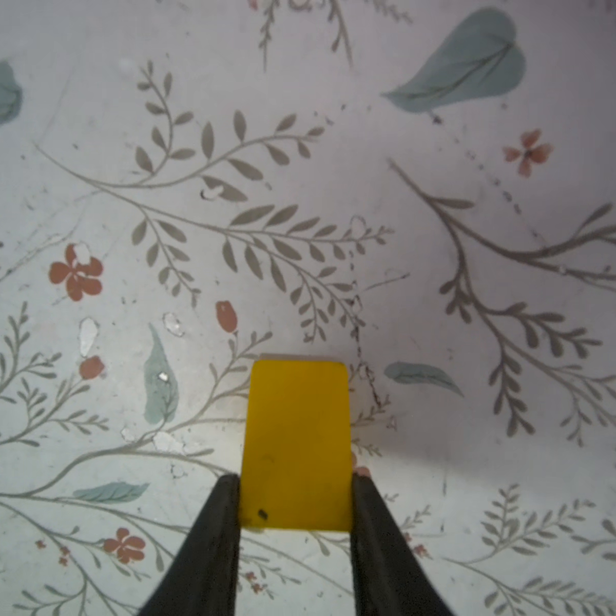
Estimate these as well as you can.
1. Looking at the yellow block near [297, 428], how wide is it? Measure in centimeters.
2.9
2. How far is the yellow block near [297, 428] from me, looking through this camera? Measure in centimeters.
9.7
